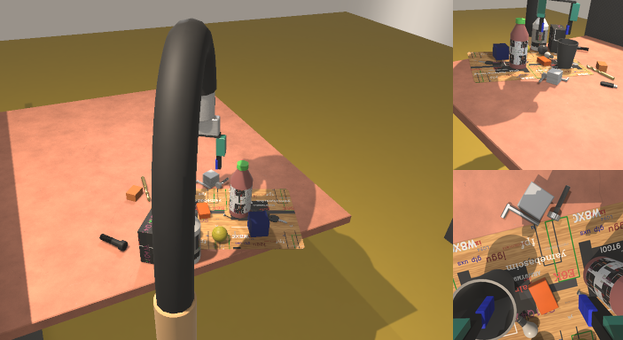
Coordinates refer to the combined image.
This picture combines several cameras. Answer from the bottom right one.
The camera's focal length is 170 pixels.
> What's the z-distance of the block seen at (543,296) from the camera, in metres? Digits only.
0.261
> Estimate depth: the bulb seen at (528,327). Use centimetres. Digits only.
26.6
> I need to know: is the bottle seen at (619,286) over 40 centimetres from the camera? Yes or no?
no
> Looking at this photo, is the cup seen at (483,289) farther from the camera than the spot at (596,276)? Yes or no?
yes
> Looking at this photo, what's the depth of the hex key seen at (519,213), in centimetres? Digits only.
25.2
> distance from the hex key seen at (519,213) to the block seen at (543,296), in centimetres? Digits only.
13.0
